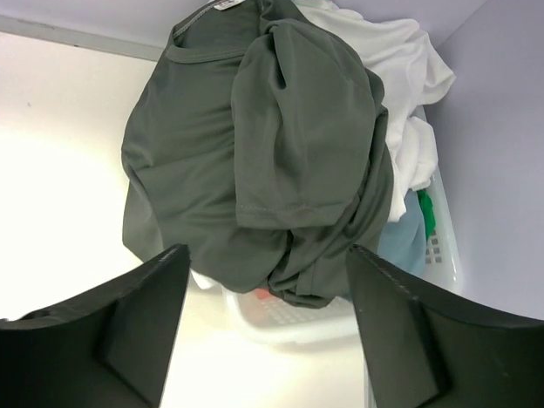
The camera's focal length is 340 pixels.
Q: Which of the point at x=44, y=187 and the point at x=282, y=61 is at the front, depth-wise?
A: The point at x=282, y=61
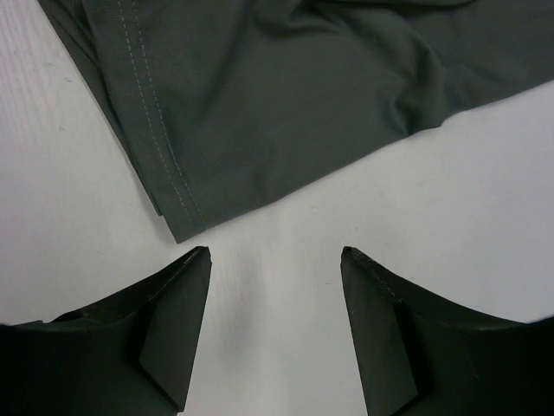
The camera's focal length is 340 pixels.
Q: Which of the point at x=305, y=56 and the point at x=91, y=62 is at the front, depth-wise?
A: The point at x=91, y=62
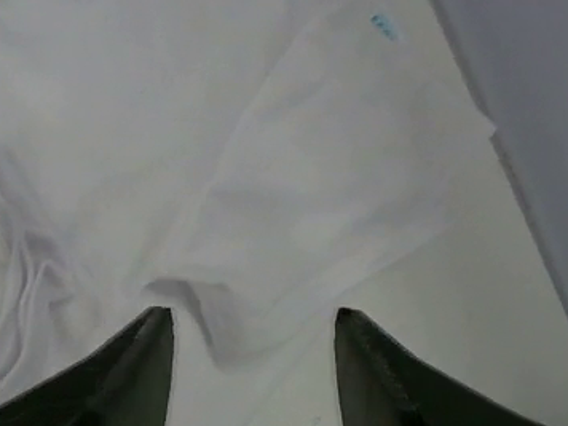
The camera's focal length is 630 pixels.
Q: Which of the point at x=372, y=303 and the point at x=51, y=184 is at the front, depth-wise?
A: The point at x=51, y=184
